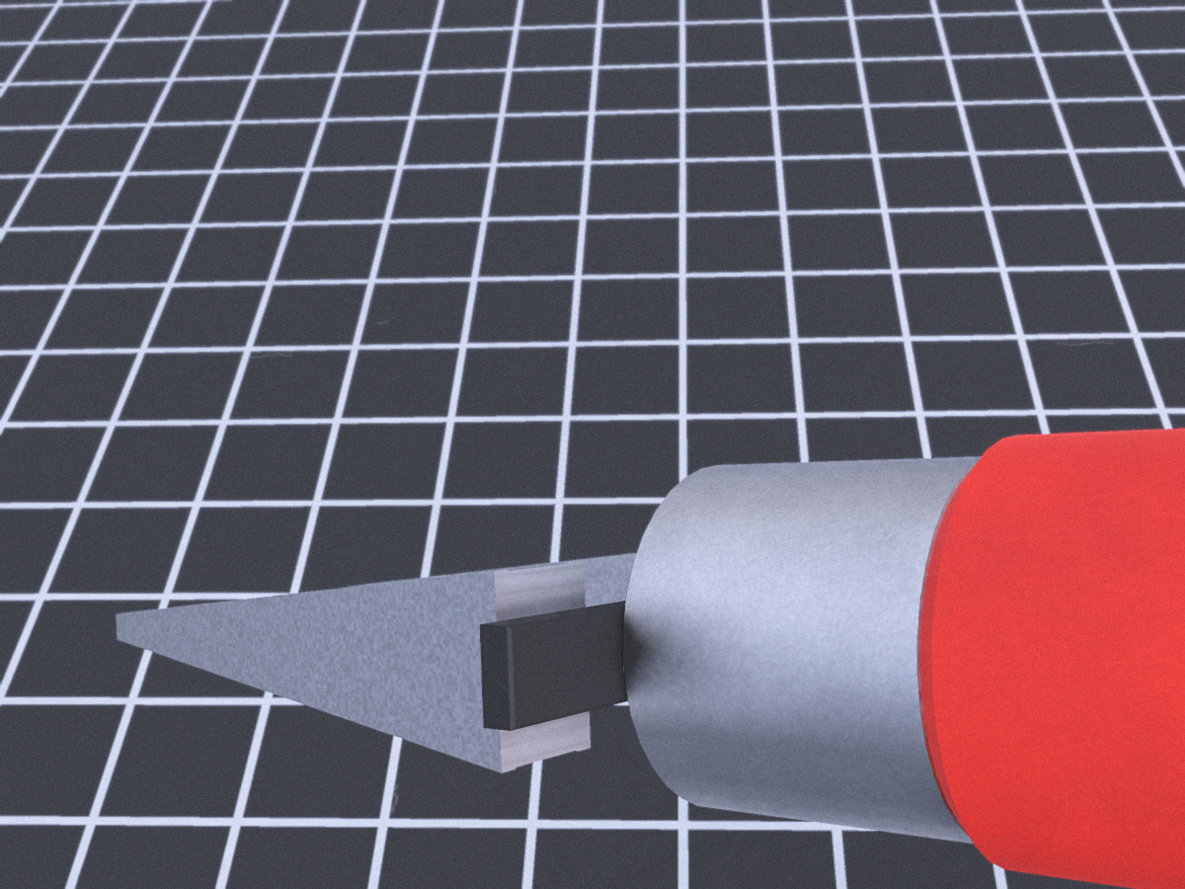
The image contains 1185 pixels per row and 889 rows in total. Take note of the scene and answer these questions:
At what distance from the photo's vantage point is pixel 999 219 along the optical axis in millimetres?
762

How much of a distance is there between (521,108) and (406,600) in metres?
0.68

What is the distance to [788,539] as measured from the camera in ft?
0.70

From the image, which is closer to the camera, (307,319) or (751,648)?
(751,648)

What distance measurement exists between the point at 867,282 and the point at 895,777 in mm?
551

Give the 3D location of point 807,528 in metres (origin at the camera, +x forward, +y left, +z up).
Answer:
(0.213, -0.031, -0.012)

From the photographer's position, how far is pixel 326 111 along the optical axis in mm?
879

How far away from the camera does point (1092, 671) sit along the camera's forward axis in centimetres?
17.8

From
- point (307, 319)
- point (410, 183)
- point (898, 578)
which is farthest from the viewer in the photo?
point (410, 183)

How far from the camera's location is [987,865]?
1.627ft

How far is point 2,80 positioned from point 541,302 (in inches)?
16.74

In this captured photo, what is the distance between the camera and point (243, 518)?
63.5cm

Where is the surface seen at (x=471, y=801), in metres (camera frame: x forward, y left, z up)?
(0.525, 0.043, -0.126)

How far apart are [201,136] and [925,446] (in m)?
0.47

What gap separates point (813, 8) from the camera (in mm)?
937

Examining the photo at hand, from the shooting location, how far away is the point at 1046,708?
18.1cm

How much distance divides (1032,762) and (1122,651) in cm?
1.9

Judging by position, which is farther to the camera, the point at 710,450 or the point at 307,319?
the point at 307,319

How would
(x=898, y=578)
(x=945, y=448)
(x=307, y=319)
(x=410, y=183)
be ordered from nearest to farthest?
(x=898, y=578) < (x=945, y=448) < (x=307, y=319) < (x=410, y=183)

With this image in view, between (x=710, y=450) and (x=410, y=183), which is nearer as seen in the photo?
(x=710, y=450)

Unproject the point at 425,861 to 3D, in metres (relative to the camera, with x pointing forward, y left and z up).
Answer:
(0.509, 0.057, -0.143)

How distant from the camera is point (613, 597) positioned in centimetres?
29.6

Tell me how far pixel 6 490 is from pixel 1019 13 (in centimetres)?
65.1
